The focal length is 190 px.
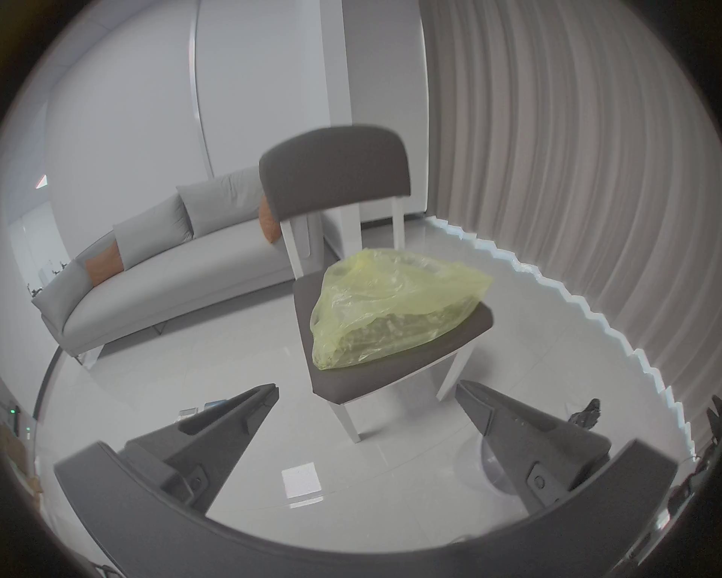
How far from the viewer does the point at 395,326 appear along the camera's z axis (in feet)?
0.940

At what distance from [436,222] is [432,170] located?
0.562 meters

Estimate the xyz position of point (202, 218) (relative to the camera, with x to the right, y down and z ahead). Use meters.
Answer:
(-1.098, -0.492, 1.060)

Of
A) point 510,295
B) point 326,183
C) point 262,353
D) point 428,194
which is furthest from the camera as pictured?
point 428,194

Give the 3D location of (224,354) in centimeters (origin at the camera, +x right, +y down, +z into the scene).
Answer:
(-69.3, 32.7, 83.6)

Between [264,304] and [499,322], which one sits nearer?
[499,322]

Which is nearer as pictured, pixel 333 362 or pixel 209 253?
pixel 333 362

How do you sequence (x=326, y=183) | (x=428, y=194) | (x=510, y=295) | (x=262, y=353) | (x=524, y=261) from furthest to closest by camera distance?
(x=428, y=194) → (x=524, y=261) → (x=510, y=295) → (x=262, y=353) → (x=326, y=183)

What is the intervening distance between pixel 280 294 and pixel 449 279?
1.110 meters

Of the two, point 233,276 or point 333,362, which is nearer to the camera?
point 333,362

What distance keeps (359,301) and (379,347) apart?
0.078 m

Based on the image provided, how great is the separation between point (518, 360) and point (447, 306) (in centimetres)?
73.0

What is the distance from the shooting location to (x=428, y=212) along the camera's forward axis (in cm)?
208.7

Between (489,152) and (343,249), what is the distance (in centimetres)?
137.2

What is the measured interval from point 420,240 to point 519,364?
1.284 metres

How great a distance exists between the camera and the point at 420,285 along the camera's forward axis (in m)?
0.284

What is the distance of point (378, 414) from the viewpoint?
1.987ft

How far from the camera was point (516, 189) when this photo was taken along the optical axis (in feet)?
3.570

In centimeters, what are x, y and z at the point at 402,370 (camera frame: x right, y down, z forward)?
(6.7, 12.9, 29.6)

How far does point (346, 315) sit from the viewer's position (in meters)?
0.276

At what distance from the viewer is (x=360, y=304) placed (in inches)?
10.91

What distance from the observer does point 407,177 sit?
1.609 feet

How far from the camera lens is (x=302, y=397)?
0.673 m
